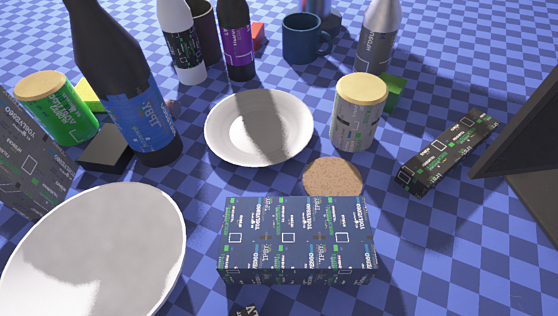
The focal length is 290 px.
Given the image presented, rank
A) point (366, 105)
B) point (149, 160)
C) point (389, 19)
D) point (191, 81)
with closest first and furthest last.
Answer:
point (366, 105) < point (149, 160) < point (389, 19) < point (191, 81)

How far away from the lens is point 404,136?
50.1 cm

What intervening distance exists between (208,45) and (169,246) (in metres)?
0.427

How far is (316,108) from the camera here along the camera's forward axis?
55.3cm

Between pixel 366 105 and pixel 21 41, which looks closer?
pixel 366 105

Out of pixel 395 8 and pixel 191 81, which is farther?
pixel 191 81

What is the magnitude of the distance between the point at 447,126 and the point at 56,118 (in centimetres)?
65.3

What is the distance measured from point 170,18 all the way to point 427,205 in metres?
0.513

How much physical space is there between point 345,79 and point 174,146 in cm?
28.8

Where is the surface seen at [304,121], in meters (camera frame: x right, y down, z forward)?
(0.046, -0.064, 0.508)

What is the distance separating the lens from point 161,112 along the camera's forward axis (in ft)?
1.368

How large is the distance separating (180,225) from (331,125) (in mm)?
276

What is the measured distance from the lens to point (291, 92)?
0.584 meters

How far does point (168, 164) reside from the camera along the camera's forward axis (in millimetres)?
477

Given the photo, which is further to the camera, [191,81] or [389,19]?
[191,81]

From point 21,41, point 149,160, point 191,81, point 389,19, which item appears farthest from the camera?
point 21,41

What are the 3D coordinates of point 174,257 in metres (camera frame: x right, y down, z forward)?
(-0.131, 0.124, 0.361)

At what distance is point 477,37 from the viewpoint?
0.692 meters

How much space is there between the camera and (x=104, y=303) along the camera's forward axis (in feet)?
1.131

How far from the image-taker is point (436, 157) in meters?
0.426

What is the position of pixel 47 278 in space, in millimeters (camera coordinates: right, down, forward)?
(-275, 142, 343)

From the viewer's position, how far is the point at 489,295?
0.342 meters

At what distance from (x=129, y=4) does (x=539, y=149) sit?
39.59 inches
